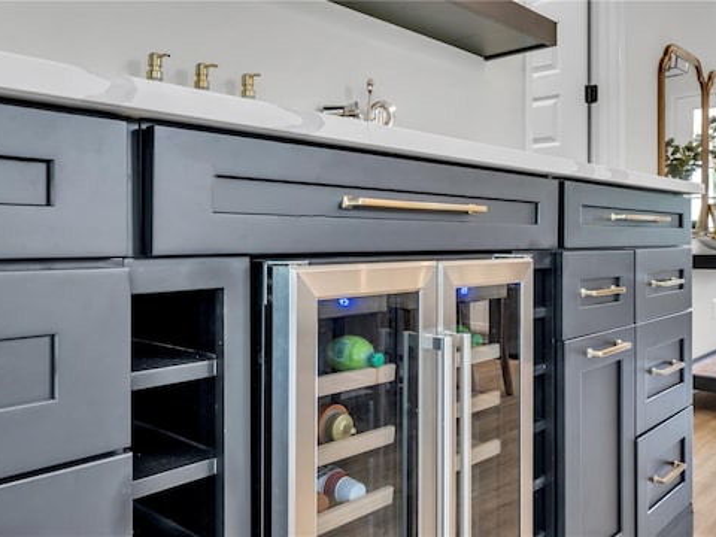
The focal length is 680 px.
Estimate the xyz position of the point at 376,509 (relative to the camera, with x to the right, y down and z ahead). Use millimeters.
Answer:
(27, 351, 996)

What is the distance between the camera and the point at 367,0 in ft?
5.81

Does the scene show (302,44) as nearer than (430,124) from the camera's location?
Yes

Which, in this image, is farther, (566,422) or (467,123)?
(467,123)

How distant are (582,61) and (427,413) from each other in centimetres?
265

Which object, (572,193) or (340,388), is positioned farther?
(572,193)

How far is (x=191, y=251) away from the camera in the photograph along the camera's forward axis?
30.4 inches

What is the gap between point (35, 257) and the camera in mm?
651

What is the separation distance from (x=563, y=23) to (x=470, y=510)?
2.73 metres

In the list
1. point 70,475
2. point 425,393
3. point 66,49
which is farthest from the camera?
point 66,49

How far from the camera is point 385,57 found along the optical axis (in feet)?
6.34

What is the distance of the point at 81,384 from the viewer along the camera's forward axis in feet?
2.21

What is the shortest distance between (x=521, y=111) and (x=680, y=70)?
180cm

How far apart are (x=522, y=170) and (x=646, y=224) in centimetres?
58

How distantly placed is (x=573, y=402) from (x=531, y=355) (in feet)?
0.63

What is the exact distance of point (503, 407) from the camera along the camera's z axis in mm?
1226

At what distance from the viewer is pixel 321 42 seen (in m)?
1.74

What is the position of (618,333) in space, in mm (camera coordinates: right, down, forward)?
(581, 145, 1513)

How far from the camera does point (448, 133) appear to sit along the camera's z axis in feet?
7.17

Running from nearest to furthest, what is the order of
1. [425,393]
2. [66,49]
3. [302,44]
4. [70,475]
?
[70,475] → [425,393] → [66,49] → [302,44]

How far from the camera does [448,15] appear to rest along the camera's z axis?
189 centimetres

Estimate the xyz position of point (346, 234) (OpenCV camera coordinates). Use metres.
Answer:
(-0.02, -0.05, 0.94)

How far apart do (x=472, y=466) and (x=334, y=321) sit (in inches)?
16.4
